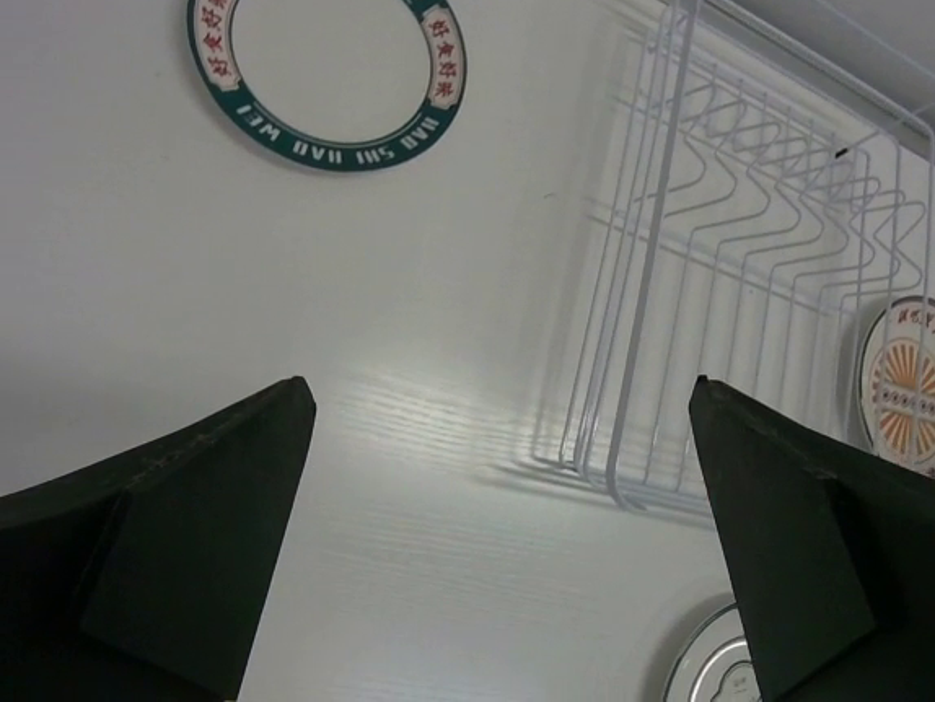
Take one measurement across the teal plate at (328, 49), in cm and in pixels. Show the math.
Actual size ≈ 18.1 cm
Opposite edges: (189, 46), (463, 46)
Size in the image = 463 - 189 = 274 px
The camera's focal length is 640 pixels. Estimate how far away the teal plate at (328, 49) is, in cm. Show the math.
Depth = focal length * actual size / size in the image = 640 * 18.1 / 274 = 42.3 cm
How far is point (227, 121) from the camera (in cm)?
40.2
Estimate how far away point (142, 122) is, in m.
0.382
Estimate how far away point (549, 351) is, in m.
0.478
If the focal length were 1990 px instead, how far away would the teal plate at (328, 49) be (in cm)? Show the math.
Depth = focal length * actual size / size in the image = 1990 * 18.1 / 274 = 131.5 cm
